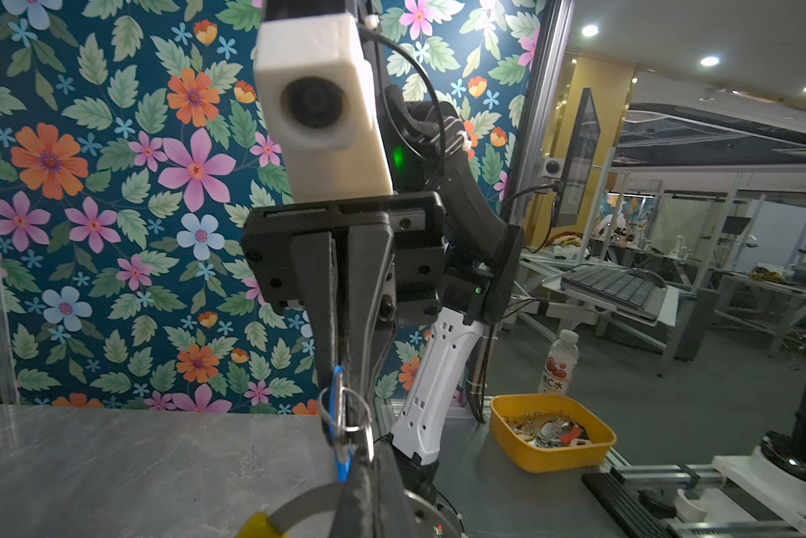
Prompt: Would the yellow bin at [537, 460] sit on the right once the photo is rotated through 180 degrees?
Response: No.

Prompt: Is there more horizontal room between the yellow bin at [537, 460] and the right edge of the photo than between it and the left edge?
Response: No.

